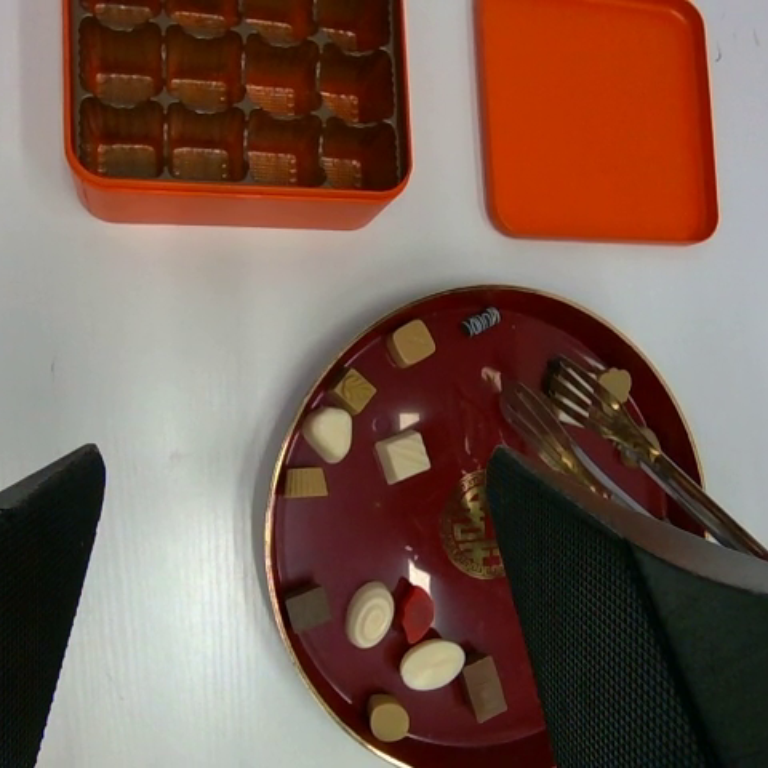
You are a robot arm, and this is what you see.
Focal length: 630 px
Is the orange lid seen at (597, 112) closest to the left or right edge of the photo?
Right.

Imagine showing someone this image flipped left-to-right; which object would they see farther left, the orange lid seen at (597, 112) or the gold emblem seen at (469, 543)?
The orange lid.

